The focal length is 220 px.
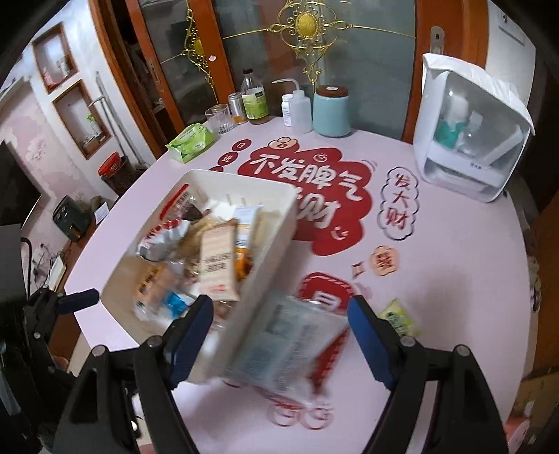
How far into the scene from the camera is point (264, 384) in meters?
0.219

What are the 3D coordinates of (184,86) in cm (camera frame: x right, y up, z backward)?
(-45.0, 72.1, -73.3)

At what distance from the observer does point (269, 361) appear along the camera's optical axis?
23.9 cm

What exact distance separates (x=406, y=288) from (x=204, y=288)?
0.311 meters

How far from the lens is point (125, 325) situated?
241mm

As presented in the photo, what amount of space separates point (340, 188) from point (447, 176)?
10.28 inches

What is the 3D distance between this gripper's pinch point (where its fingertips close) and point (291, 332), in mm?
156

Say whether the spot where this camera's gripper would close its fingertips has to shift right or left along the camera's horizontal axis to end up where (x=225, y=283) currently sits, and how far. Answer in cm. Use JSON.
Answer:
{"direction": "left", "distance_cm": 7.7}

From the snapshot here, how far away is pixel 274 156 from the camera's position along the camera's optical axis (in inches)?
20.19

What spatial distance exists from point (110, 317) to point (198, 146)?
525mm

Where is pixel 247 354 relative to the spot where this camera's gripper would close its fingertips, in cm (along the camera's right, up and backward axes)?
(-4.6, -11.6, -12.4)

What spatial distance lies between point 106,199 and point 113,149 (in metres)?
0.410

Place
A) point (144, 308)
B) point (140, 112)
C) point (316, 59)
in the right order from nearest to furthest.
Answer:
point (144, 308) < point (316, 59) < point (140, 112)

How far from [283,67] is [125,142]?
1.383 meters

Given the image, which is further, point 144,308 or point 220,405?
point 144,308

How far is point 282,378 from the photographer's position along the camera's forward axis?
220 mm

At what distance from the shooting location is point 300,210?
40.5 cm

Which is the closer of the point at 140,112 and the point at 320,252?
the point at 320,252

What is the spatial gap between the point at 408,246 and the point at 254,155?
0.426m

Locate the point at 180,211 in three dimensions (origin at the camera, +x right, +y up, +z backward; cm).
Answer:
(-19.6, 5.5, -38.2)

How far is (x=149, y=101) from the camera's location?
0.977 meters

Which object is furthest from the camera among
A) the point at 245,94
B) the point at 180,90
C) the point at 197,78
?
the point at 180,90

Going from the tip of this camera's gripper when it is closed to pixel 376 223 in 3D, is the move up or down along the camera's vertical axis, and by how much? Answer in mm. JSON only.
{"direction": "up", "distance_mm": 67}

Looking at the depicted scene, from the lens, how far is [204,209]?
0.441 metres

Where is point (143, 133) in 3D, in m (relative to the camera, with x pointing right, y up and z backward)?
(-0.910, 0.702, -1.069)

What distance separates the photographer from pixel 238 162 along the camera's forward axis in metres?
0.522

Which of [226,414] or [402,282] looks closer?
[226,414]
